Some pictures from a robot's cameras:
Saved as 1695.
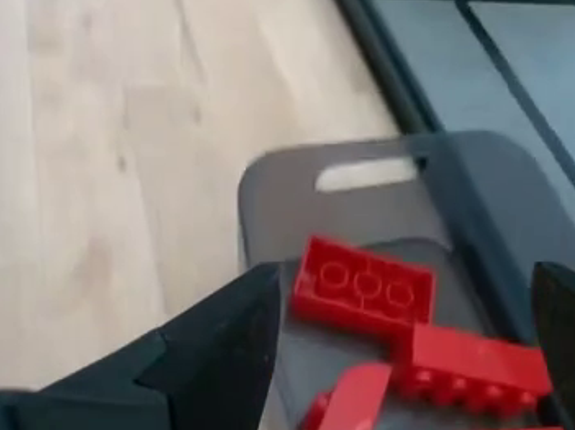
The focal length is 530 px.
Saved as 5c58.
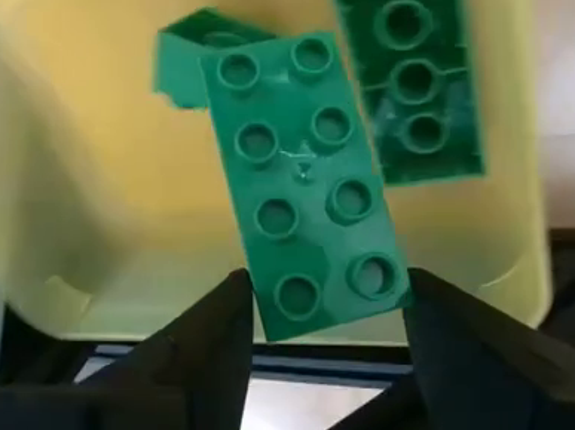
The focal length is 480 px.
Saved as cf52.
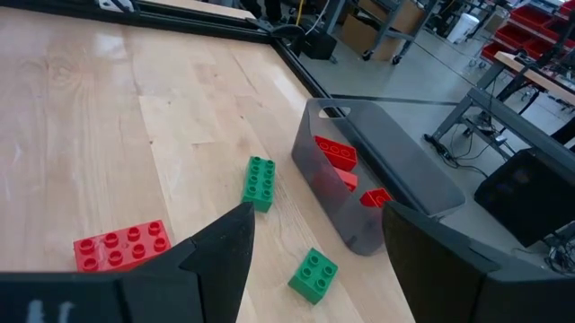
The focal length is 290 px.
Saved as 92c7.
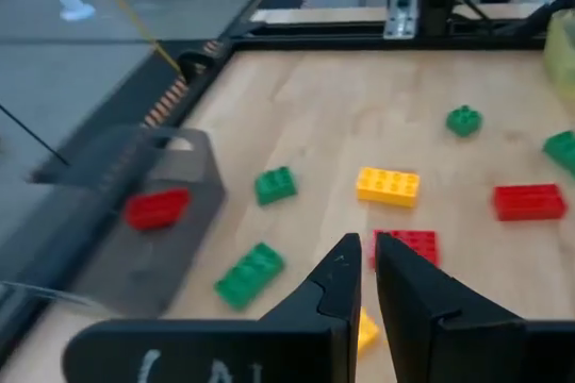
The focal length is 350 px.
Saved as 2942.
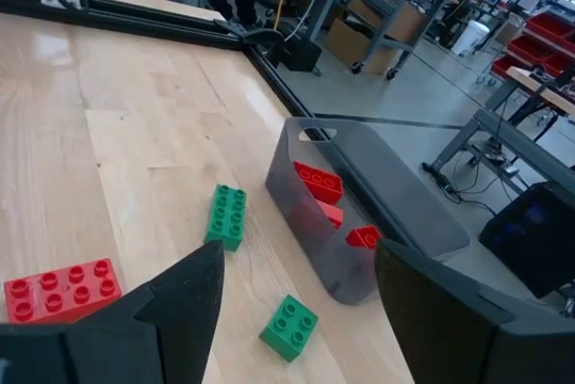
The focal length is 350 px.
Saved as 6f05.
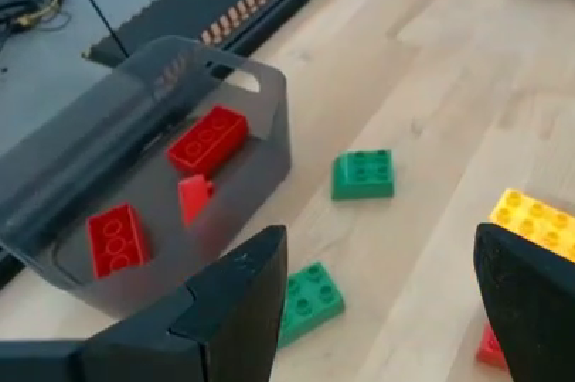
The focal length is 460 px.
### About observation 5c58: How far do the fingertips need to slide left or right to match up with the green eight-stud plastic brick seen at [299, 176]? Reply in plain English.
In the left-right direction, the green eight-stud plastic brick seen at [299, 176] is displaced from the claw by 0.6 cm to the left.

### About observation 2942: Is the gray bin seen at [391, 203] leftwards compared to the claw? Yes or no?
No.

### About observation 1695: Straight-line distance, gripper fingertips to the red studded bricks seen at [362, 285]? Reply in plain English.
The distance from the fingertips to the red studded bricks seen at [362, 285] is 13.6 cm.

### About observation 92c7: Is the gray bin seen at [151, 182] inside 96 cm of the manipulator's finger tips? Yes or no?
Yes.

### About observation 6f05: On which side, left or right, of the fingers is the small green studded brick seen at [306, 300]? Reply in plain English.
The small green studded brick seen at [306, 300] lies to the gripper's left.

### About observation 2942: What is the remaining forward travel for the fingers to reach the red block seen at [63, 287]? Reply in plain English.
Depth-wise, along the approach, the red block seen at [63, 287] lies in front of the fingers by 9.3 cm.

